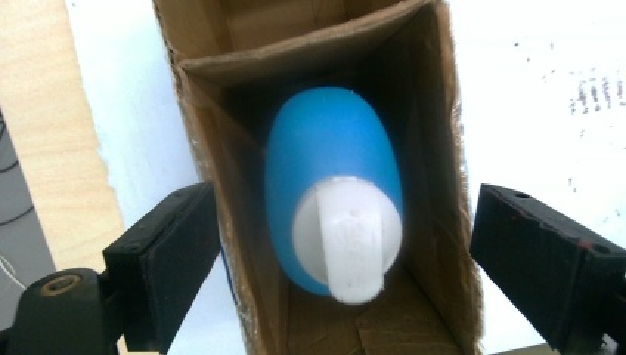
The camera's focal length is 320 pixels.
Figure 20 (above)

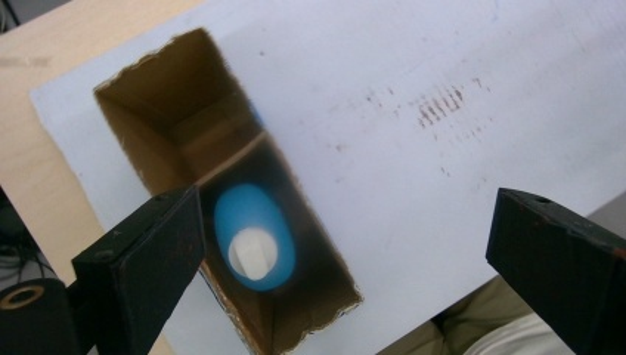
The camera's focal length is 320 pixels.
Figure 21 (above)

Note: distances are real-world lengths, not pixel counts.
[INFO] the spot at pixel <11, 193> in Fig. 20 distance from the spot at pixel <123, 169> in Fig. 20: 97 cm.
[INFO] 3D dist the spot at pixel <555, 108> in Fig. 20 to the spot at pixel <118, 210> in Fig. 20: 42 cm.
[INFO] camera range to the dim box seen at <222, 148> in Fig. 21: 41 cm.
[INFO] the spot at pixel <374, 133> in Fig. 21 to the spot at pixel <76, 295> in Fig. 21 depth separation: 36 cm.
